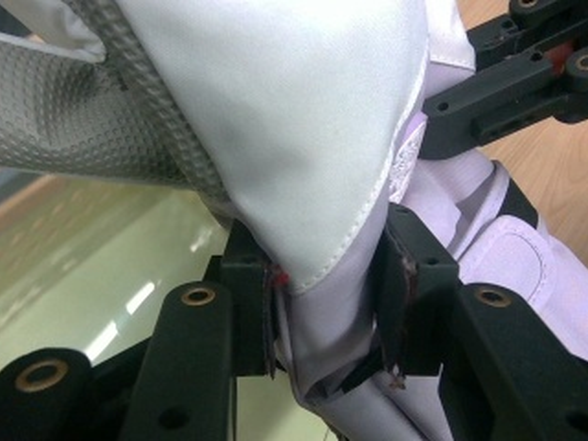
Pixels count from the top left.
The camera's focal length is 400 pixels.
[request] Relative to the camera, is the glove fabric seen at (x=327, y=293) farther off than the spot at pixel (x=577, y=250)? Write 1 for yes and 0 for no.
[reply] 0
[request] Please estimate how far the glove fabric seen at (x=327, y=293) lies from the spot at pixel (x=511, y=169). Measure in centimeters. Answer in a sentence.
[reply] The spot at pixel (x=511, y=169) lies at a distance from the glove fabric seen at (x=327, y=293) of about 35.8 cm.
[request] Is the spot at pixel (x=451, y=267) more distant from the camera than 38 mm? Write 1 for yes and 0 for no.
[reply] 1
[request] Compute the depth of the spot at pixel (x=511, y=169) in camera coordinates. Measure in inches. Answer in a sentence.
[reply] The range from the camera to the spot at pixel (x=511, y=169) is 14.7 in.
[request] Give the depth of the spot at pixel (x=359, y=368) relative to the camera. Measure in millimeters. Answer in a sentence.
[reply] The spot at pixel (x=359, y=368) sits 92 mm from the camera.
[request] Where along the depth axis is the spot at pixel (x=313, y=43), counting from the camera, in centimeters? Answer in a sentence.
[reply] The depth of the spot at pixel (x=313, y=43) is 6.3 cm.
